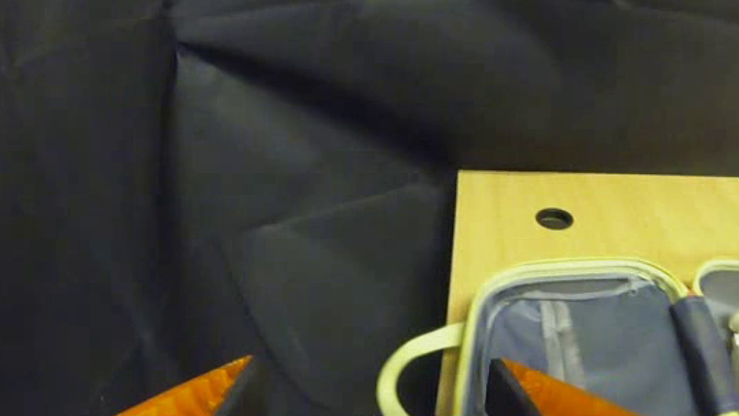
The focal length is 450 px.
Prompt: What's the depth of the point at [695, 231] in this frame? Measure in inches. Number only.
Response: 21.4

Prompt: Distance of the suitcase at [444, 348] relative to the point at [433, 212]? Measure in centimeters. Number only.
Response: 44.1

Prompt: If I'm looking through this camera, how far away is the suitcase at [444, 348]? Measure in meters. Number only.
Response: 0.386

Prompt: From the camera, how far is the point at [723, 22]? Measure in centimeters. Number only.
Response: 41.6

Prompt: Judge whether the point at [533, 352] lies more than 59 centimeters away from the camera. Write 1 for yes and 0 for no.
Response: 0

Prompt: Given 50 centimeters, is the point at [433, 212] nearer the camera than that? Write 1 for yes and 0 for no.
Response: 0

